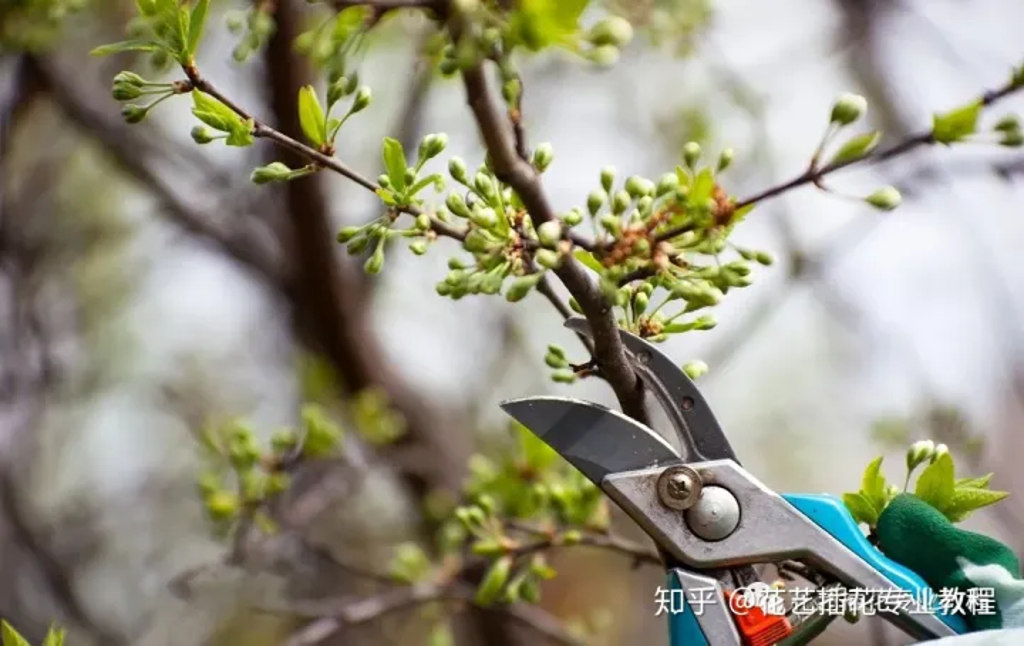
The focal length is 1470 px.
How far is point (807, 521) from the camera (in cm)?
42.8
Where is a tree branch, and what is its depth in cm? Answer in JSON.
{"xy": [571, 265], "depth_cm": 37.2}
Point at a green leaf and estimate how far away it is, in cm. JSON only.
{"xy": [125, 47], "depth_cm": 40.3}
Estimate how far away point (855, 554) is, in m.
0.425
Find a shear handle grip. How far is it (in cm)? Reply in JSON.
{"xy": [869, 552], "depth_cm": 42.6}
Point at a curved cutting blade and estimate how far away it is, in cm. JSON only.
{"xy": [592, 436], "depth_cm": 42.9}
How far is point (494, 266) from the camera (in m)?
0.379
